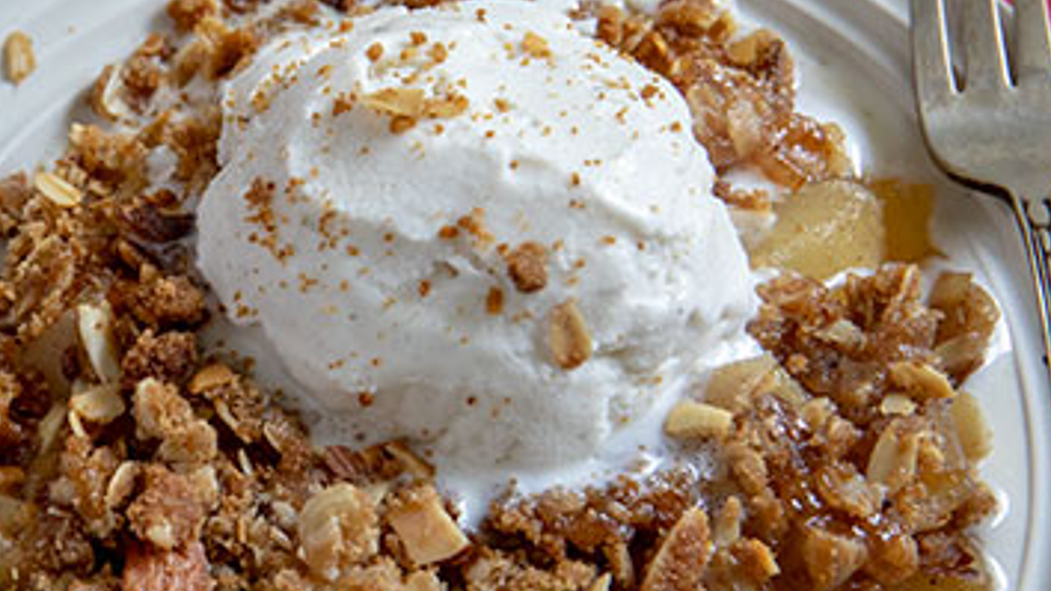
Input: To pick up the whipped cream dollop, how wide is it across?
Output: 84 mm.
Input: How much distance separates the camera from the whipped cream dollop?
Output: 473 mm.
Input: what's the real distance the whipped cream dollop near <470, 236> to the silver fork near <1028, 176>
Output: 94 mm.
